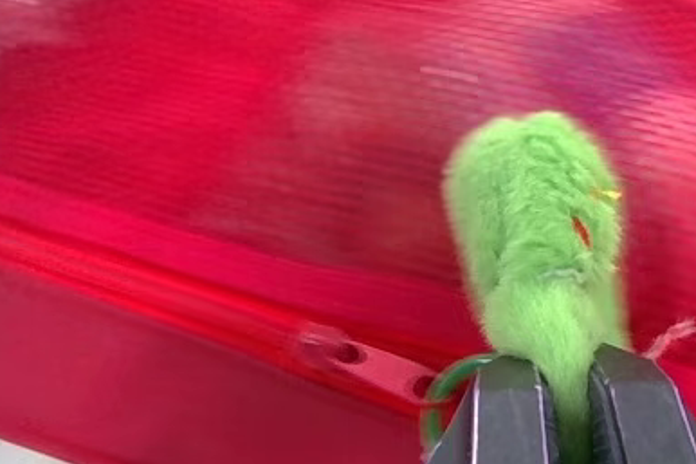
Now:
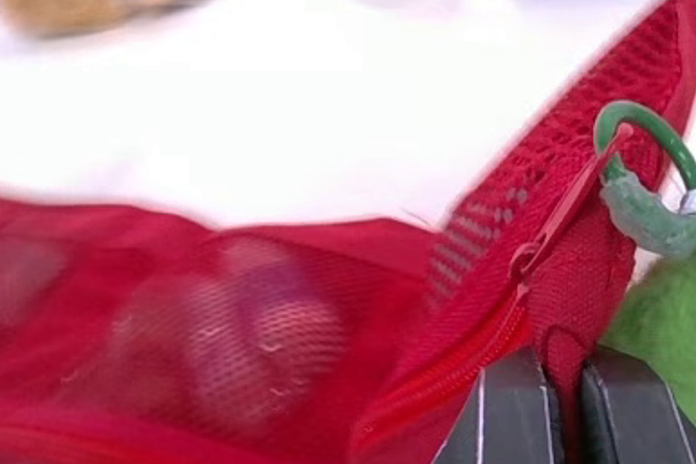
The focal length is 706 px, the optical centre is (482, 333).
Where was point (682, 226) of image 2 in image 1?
moved
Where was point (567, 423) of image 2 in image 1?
on the gripper
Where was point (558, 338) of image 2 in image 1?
moved
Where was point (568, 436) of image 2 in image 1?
on the gripper
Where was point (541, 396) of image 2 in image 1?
on the gripper
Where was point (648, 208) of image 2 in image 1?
moved
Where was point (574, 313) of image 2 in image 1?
moved
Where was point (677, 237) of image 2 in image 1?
moved
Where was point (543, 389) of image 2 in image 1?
on the gripper
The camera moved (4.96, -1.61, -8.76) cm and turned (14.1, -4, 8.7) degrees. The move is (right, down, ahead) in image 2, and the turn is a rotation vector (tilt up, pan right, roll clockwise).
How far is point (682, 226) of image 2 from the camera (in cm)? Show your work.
Match in image 1: it moved, so can't triangulate
Estimated depth ≈ 9.4 cm
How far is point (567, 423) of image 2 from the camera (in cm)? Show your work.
Match in image 1: it moves with the camera, so can't triangulate
Estimated depth ≈ 8.3 cm
